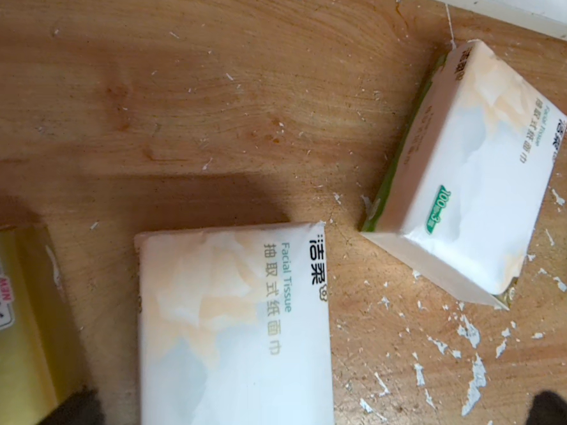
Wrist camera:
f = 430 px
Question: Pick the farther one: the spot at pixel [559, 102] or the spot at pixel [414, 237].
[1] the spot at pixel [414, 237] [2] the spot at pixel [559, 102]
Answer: [2] the spot at pixel [559, 102]

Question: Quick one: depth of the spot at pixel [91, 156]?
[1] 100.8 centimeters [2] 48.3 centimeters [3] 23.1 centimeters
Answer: [3] 23.1 centimeters

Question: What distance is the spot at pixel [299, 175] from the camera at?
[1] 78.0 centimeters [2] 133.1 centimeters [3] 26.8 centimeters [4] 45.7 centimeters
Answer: [3] 26.8 centimeters

